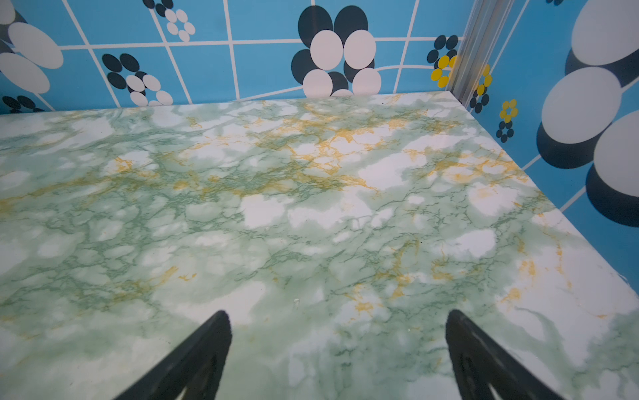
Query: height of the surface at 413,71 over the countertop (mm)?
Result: 16
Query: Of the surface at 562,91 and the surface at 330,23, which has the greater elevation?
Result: surface at 330,23
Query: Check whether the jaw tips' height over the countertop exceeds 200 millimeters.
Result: no
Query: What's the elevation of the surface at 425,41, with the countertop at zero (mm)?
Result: 61
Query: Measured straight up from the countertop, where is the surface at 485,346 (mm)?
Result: 102
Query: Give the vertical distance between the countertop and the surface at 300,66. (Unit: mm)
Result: 31
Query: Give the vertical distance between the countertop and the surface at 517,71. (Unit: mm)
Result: 51
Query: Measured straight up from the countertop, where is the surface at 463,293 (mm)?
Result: 0
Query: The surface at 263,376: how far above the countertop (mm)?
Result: 0
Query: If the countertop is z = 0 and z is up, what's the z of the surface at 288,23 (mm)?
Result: 88
